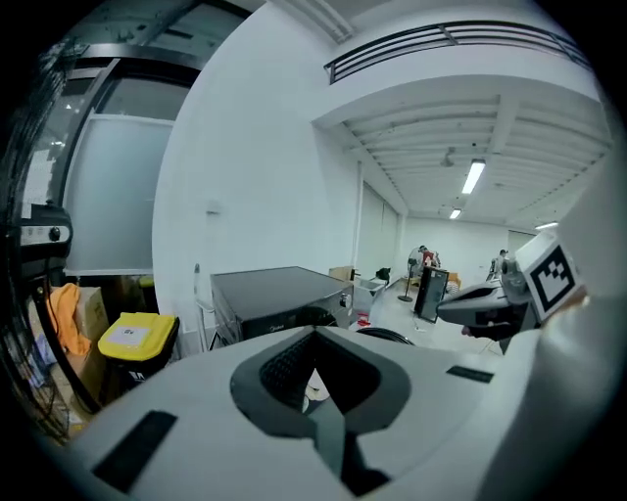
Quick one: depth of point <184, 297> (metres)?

roughly 0.76 m

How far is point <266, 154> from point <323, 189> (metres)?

roughly 0.77 m

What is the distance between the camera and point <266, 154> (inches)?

roughly 42 in

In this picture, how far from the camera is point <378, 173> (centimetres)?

roughly 269 cm

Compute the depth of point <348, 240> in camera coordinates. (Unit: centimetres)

roughly 219 cm

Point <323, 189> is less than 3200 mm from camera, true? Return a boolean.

true

